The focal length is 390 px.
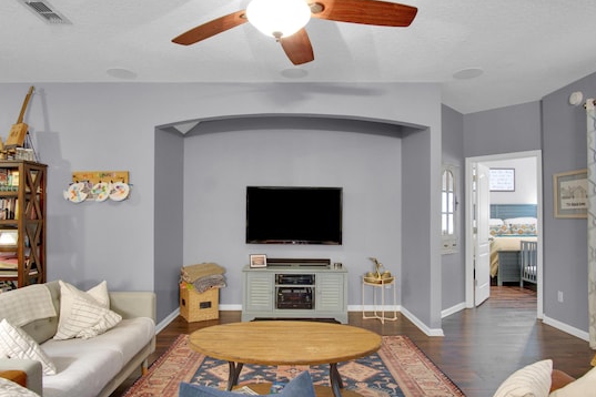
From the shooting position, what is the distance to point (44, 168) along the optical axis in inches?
156

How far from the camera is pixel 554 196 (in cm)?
451

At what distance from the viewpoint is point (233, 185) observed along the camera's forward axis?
16.5ft

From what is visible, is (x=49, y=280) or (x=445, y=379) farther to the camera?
(x=49, y=280)

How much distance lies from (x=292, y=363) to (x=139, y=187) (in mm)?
2664

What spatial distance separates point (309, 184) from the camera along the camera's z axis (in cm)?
505

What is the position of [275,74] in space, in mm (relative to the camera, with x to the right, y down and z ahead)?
(-219, -1213, 3845)

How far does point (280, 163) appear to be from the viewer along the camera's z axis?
5.06 m

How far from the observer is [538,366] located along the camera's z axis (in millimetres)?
1390

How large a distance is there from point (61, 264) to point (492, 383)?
4.07 metres

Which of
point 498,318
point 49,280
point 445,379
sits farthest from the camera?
point 498,318

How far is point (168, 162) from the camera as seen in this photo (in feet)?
14.7

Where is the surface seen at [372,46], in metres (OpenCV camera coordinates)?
(0.60, -1.24, 3.19)

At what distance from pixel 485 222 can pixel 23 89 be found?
234 inches

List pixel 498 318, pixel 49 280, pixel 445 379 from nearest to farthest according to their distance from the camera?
pixel 445 379, pixel 49 280, pixel 498 318

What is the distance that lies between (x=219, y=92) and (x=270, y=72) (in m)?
0.64

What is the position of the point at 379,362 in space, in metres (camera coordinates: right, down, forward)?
(0.69, 1.39, 3.34)

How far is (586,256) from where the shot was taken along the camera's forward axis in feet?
13.4

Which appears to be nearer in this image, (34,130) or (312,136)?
(34,130)

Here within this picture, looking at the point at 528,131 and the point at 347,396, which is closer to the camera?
the point at 347,396

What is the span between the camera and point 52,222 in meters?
3.99

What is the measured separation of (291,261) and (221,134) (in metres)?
1.85

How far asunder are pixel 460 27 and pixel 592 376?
95.9 inches
